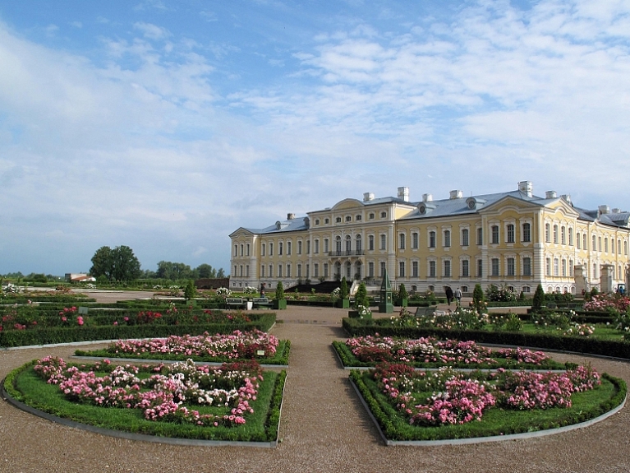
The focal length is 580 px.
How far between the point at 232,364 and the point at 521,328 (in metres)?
9.15

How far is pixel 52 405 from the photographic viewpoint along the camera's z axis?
7.12 metres

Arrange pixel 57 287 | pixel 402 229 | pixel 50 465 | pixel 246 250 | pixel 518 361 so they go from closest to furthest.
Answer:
1. pixel 50 465
2. pixel 518 361
3. pixel 57 287
4. pixel 402 229
5. pixel 246 250

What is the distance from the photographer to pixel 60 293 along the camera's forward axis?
1276 inches

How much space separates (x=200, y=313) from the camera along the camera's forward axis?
52.7 feet

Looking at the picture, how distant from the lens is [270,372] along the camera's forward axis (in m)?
9.42

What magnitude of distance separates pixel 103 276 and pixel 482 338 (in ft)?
154

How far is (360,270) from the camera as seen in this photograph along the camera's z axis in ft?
171

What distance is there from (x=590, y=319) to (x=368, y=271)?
3287cm

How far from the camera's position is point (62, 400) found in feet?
24.4

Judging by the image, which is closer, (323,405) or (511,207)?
(323,405)

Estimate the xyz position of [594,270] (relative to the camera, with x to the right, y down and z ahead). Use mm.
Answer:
(22292, 2690, 46109)

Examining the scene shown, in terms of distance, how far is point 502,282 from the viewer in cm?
4140

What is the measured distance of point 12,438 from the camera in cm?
628

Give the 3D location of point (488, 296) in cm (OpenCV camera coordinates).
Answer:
(1009, 349, 3365)

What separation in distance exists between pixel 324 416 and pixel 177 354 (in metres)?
4.62

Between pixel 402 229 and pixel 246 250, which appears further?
pixel 246 250

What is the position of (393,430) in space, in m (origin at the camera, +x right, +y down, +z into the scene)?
(0.87, 2.15, 6.41)

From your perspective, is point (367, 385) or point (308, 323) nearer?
point (367, 385)

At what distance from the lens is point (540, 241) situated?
3940 cm

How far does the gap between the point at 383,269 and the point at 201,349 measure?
4001 cm

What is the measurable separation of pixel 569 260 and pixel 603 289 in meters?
7.04

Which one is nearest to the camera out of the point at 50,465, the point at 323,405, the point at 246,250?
the point at 50,465
